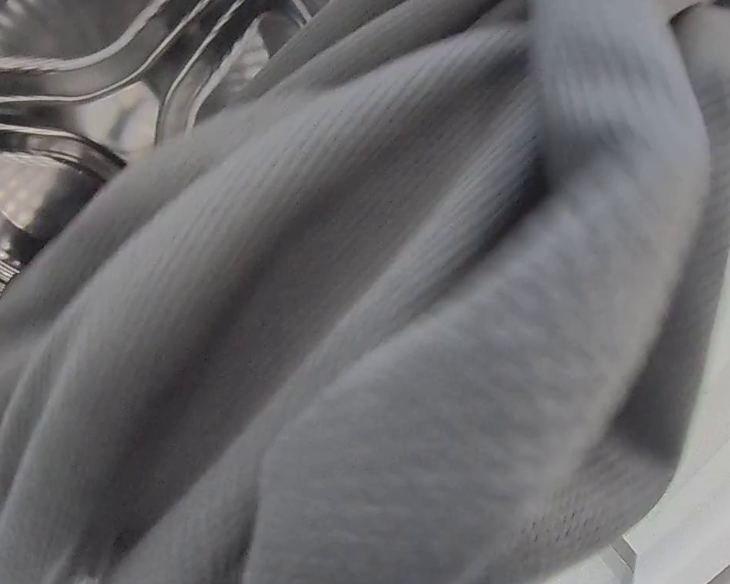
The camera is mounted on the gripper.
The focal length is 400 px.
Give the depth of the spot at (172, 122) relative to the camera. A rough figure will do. 16 in
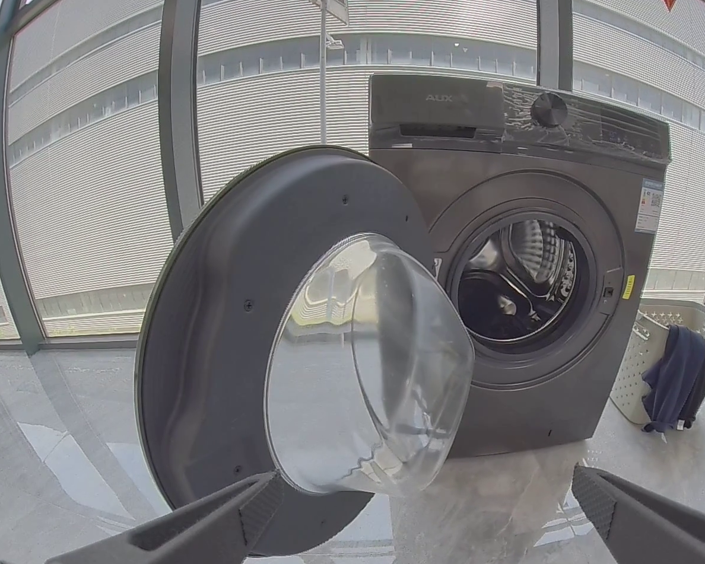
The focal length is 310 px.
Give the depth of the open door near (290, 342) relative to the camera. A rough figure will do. 9 in
